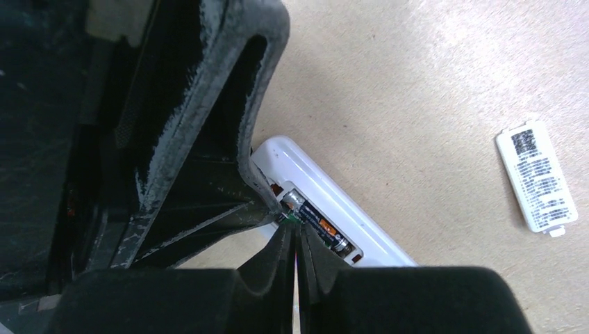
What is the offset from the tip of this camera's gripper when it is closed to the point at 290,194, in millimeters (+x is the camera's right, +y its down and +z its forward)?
(-3, -14, 8)

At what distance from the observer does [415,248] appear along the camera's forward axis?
17.5cm

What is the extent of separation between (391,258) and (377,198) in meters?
0.03

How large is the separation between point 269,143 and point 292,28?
0.206 ft

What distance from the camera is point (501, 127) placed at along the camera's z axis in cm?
15.8

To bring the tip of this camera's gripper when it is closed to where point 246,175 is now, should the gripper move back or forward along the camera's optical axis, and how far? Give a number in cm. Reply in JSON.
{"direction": "back", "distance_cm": 6.4}

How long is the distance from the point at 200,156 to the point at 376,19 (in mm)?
128

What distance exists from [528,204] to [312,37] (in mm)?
144

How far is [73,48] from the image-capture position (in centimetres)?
3.9

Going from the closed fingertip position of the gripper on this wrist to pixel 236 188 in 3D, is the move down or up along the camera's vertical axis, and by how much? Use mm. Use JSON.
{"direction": "up", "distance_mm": 20}

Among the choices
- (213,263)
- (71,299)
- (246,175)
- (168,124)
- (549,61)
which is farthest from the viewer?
(213,263)

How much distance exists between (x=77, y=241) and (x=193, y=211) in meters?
0.03

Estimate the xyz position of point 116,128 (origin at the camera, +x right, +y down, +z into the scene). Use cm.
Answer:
(-4.1, -1.0, 6.7)

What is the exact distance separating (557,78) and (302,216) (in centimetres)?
14.7

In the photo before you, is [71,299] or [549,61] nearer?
[71,299]

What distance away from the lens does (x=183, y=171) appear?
0.08 meters

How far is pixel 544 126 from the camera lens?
156 mm

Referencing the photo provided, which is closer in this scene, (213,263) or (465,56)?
(465,56)

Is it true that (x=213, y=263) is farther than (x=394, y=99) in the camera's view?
Yes

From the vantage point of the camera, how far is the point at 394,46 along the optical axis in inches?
6.12

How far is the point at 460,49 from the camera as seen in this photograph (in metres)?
0.15

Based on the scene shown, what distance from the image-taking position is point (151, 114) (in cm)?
5.9

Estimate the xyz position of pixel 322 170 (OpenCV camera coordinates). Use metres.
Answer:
(0.013, -0.001, 0.170)

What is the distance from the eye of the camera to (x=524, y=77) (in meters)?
0.15

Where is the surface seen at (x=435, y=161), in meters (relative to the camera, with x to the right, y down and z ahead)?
(0.074, -0.005, 0.165)

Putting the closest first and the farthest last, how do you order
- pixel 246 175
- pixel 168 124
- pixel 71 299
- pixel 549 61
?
1. pixel 71 299
2. pixel 168 124
3. pixel 246 175
4. pixel 549 61

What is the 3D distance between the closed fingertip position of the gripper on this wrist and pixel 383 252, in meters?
0.05
